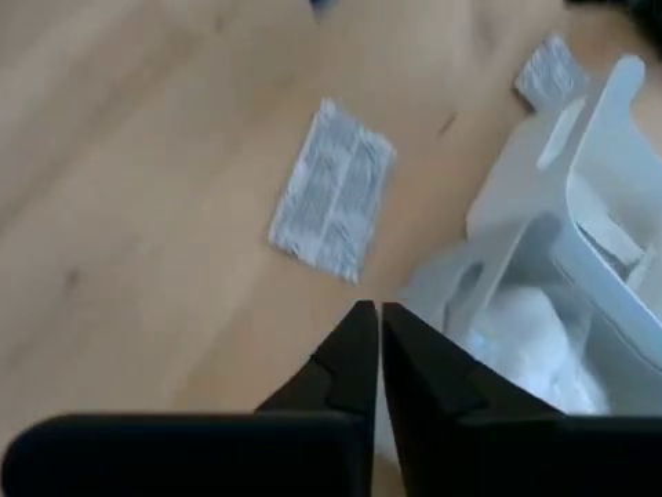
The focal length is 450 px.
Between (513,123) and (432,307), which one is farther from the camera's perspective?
(513,123)

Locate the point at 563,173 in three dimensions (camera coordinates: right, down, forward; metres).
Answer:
(0.119, -0.038, 0.224)

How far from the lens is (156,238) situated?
0.205 meters

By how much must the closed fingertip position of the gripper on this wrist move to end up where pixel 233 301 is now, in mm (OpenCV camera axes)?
(-59, 7, 108)

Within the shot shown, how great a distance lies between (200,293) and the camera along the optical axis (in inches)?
8.28

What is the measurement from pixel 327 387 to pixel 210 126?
0.620 feet

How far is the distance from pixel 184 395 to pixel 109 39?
16.8cm

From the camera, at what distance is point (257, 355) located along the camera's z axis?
0.714ft

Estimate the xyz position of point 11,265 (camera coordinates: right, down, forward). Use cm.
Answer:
(-12.7, 0.7, 18.0)

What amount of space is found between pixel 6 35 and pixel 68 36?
23mm

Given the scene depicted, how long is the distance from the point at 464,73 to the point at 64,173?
255mm

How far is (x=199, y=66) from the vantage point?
22.7 cm

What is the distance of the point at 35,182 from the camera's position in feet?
0.615

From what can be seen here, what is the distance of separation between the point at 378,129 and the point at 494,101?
0.355 feet

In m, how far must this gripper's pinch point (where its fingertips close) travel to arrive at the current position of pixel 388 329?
0.018

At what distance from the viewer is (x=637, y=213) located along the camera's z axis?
0.344 metres

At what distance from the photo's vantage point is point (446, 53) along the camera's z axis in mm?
305

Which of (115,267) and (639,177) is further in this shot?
(639,177)

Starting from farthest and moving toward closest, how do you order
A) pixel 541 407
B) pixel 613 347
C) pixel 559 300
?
1. pixel 613 347
2. pixel 559 300
3. pixel 541 407

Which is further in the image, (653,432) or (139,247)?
(139,247)

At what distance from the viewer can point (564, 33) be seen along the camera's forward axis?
0.373 m

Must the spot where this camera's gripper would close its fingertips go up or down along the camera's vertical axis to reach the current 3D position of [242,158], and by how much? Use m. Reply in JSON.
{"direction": "up", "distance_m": 0.064}

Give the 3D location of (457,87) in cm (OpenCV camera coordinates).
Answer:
(8.7, -11.1, 30.5)

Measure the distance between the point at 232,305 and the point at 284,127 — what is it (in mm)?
99

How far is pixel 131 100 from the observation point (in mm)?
210

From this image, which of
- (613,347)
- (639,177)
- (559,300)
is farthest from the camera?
(639,177)

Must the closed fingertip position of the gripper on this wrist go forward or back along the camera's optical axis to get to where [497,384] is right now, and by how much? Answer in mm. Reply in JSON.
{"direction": "back", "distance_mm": 43}
